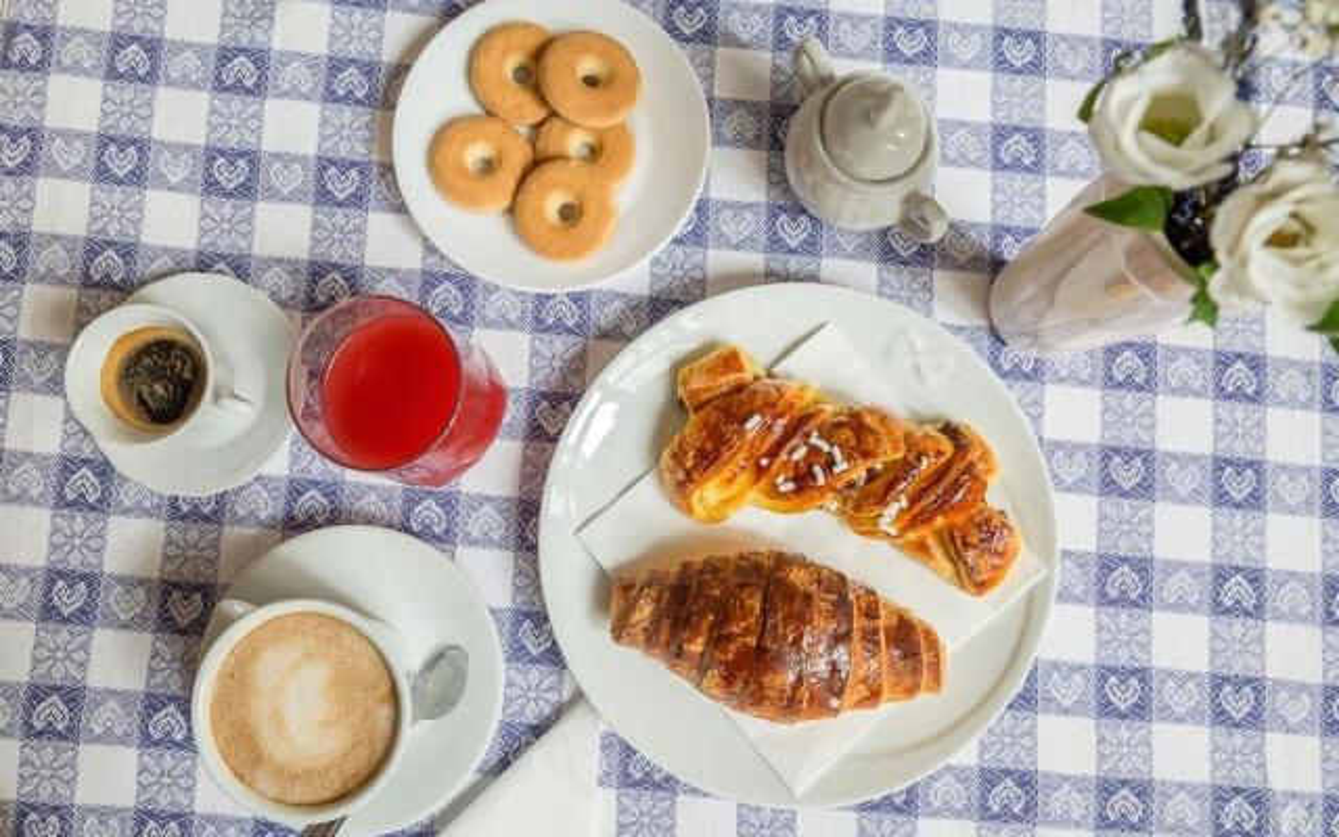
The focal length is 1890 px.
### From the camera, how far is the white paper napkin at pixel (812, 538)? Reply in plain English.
The z-distance from the camera to the white paper napkin at pixel (812, 538) is 100.2 centimeters.

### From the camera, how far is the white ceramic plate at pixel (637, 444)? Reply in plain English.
The z-distance from the camera to the white ceramic plate at pixel (637, 444) is 100.3 centimeters.

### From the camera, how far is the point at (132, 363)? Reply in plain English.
The z-distance from the camera to the point at (132, 363) is 97.7 centimeters.

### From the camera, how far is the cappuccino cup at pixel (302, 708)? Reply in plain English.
The z-distance from the camera to the cappuccino cup at pixel (302, 708) is 92.0 centimeters.

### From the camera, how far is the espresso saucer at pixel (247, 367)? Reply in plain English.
The z-distance from the camera to the espresso saucer at pixel (247, 367) is 99.3 centimeters.

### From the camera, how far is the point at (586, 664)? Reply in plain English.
The z-distance from the camera to the point at (586, 664) is 98.8 centimeters.

